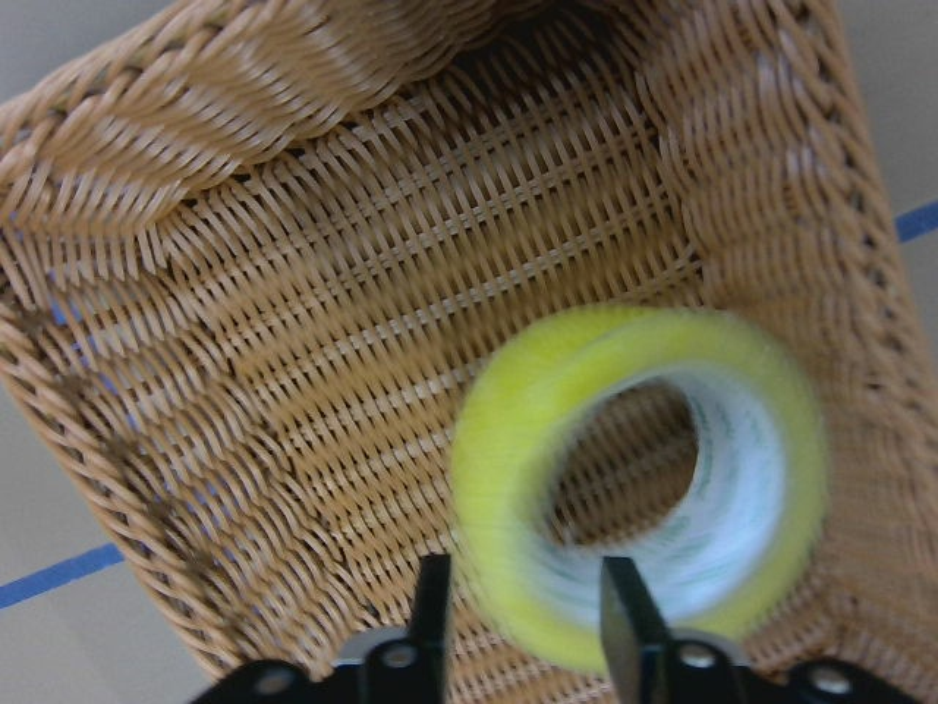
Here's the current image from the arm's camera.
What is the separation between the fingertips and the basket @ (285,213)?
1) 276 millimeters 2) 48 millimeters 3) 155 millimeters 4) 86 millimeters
3

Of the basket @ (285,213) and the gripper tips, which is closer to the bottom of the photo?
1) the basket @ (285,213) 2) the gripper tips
2

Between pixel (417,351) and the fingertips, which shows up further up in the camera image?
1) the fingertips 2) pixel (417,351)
2

